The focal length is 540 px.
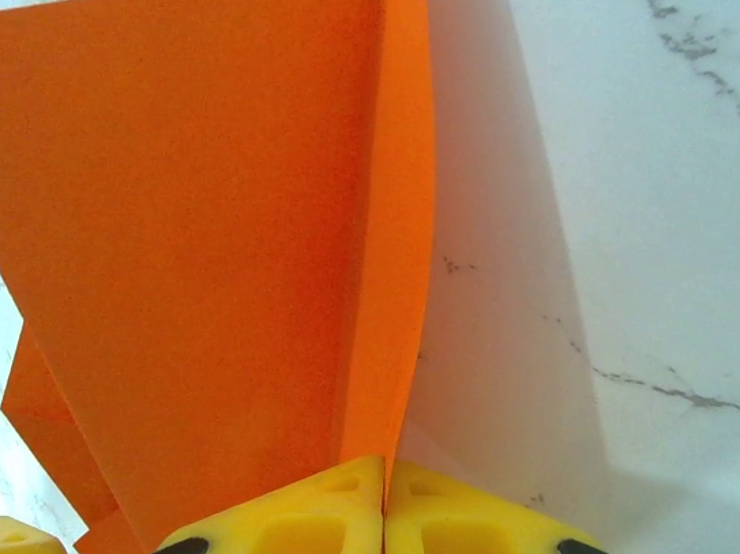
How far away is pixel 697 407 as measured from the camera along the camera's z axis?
0.07 metres

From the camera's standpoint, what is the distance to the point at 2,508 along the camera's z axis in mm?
311

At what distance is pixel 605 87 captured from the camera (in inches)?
2.99

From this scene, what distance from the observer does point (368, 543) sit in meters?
0.06

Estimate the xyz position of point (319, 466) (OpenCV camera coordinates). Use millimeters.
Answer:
(-11, 40, 114)

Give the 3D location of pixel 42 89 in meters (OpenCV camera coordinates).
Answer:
(-0.050, -0.029, 0.082)

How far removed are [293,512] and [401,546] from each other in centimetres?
1.6

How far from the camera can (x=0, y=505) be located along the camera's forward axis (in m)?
0.31

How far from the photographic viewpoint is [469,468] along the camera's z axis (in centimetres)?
9.7

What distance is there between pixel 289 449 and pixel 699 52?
0.323ft

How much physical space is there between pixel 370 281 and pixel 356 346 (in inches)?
0.54

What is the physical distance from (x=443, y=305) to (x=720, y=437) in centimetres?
4.6

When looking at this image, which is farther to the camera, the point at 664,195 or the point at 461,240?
the point at 461,240

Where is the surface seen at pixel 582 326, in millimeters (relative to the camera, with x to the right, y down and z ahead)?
(32, 8, 81)

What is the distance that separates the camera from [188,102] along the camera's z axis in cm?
8.7

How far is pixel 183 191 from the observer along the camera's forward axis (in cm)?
9.1

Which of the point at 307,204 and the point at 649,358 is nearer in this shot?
the point at 649,358

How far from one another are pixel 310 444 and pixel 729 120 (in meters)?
0.09

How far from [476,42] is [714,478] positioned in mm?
75

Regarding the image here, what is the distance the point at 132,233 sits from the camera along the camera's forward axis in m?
0.09
